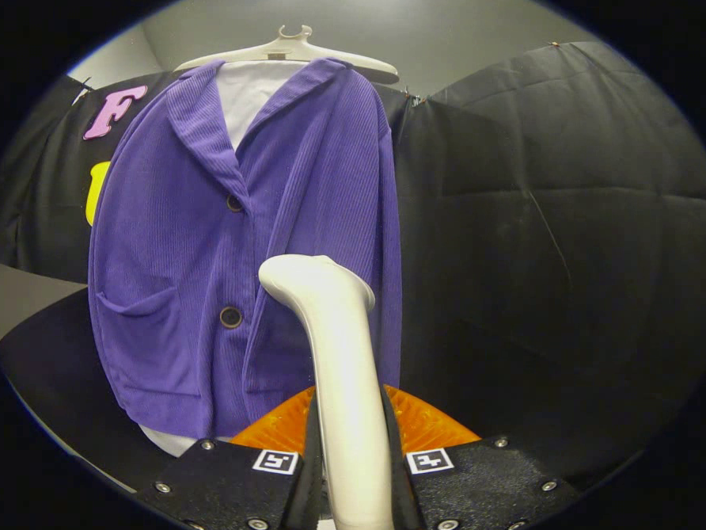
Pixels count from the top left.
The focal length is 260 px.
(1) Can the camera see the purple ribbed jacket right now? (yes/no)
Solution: yes
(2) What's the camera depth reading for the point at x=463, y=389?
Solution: approx. 58.0 centimeters
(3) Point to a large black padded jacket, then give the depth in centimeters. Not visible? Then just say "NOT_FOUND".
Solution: NOT_FOUND
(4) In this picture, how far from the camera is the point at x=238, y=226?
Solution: approx. 23.3 centimeters
